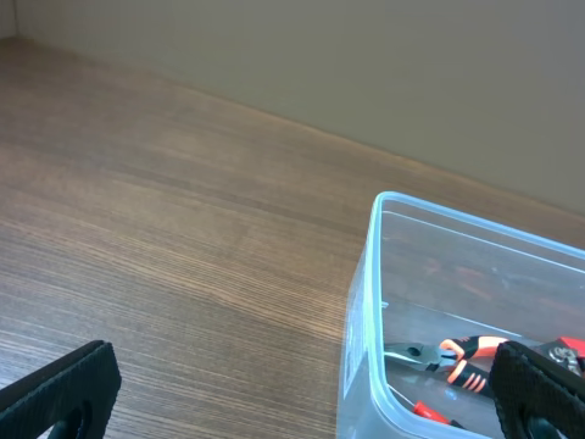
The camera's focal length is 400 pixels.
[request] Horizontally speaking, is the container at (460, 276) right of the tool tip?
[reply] Yes
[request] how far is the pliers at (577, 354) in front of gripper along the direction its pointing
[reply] 17.5 centimeters
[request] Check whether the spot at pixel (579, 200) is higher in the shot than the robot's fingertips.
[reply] Yes
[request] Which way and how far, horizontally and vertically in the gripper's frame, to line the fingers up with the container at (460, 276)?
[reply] Right: 13.0 centimeters, down: 11.9 centimeters
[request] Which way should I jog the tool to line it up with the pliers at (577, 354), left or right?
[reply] Right
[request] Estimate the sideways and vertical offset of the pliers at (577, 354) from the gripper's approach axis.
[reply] Right: 22.5 centimeters, down: 17.3 centimeters
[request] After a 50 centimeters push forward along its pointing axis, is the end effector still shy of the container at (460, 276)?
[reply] No
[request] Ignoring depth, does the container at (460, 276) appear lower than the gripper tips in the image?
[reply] No
